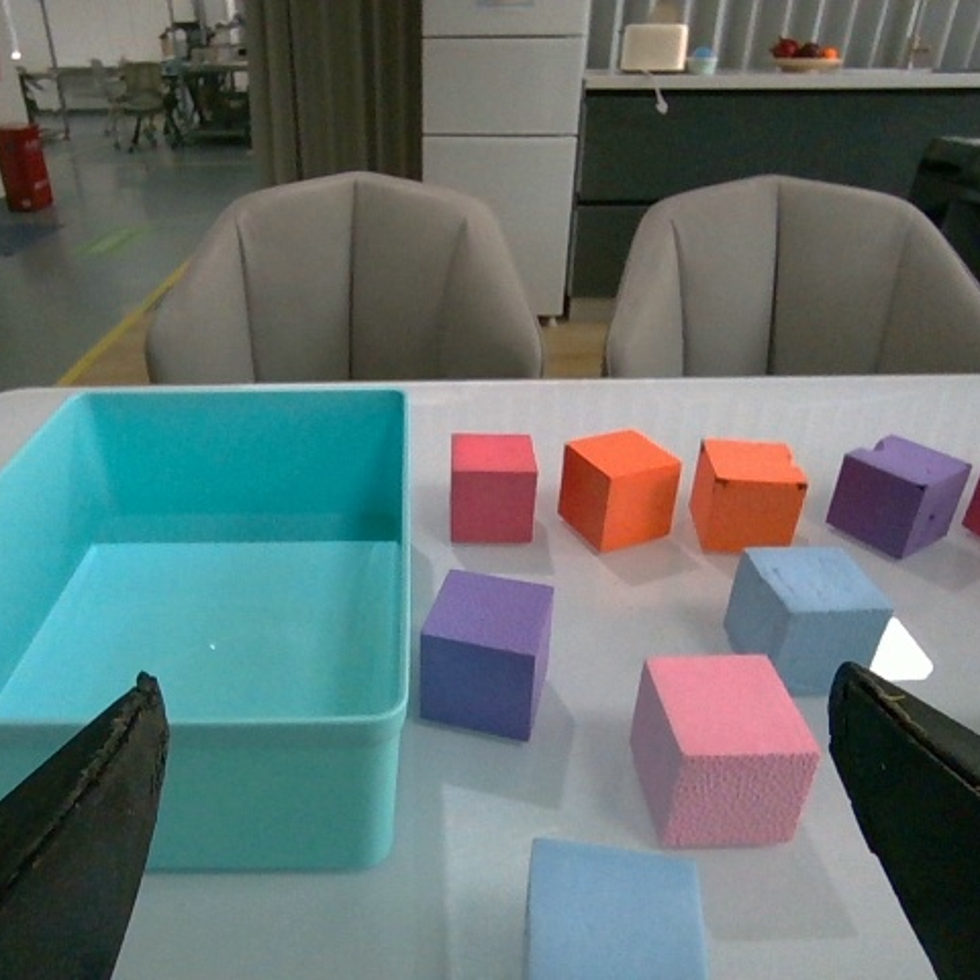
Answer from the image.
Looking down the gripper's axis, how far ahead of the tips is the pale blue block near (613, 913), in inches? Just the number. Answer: 3.5
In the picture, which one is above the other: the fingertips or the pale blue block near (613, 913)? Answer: the fingertips
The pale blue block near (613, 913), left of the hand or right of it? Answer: right
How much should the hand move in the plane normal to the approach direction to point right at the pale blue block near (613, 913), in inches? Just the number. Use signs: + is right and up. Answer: (2.5, -7.4)
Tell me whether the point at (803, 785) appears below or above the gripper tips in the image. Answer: below
